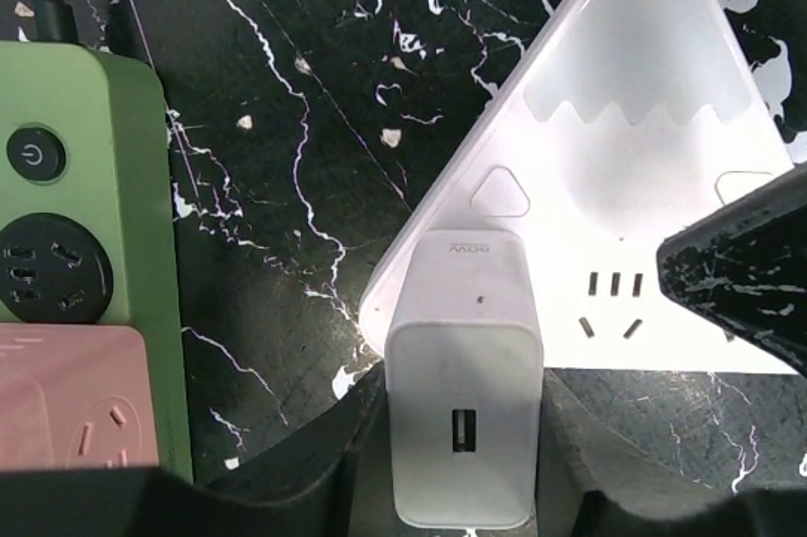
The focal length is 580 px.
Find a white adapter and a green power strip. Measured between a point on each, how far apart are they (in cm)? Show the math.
White adapter: at (465, 344), depth: about 11.3 cm
Green power strip: at (84, 161), depth: about 16.7 cm
Offset across the image: about 12.3 cm
Depth offset = 16.7 - 11.3 = 5.4 cm
Total distance = sqrt(offset across the image^2 + depth offset^2) = sqrt(12.3^2 + 5.4^2) = 13.4 cm
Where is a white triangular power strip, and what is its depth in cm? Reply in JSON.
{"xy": [630, 125], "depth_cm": 14.6}
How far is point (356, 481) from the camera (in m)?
0.081
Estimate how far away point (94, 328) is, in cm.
17.1
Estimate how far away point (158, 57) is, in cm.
18.8
